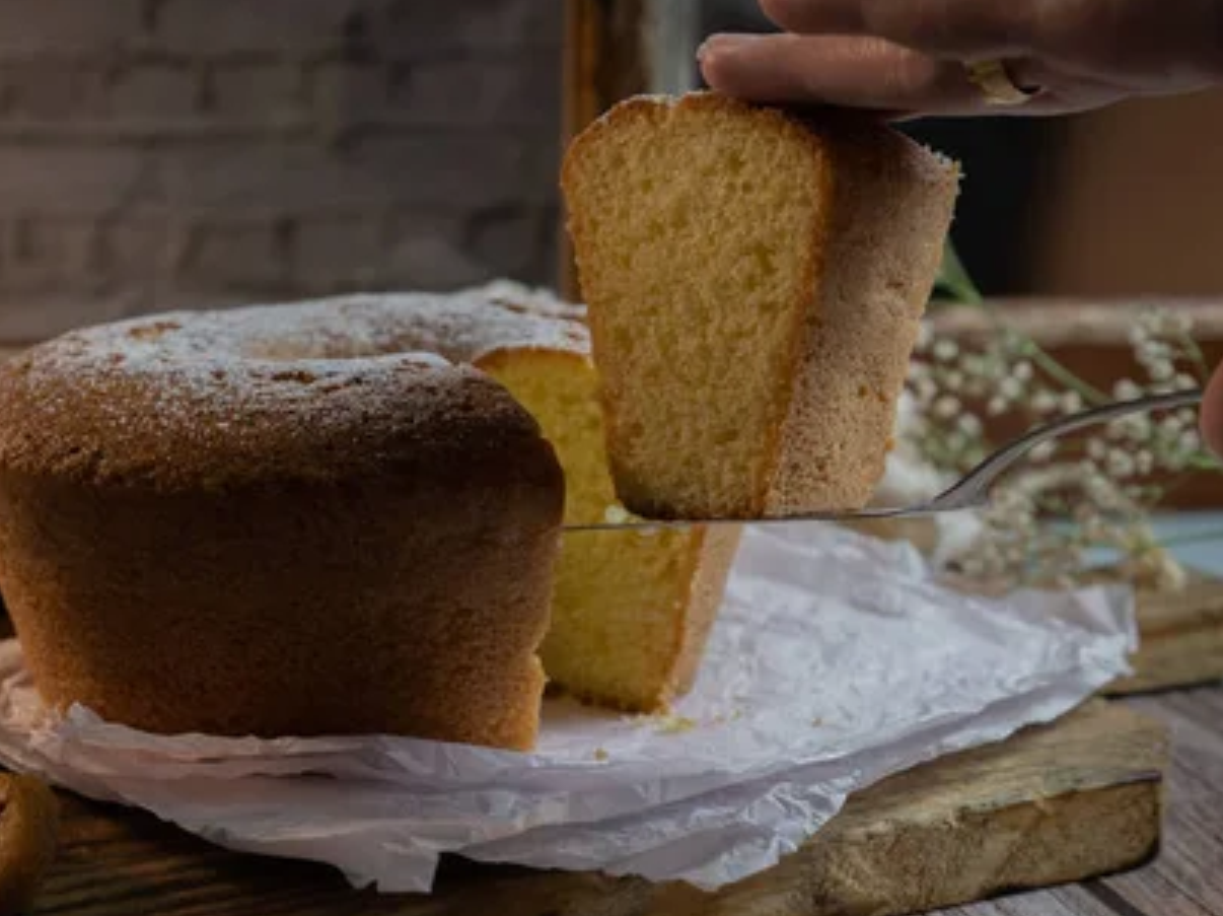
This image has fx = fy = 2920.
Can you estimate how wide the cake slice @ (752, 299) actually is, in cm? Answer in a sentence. That'd be about 7.3 cm.
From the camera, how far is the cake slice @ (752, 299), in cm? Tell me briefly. Roughly 62.3 cm.
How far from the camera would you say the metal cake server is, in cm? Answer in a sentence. I'd estimate 63.2 cm.
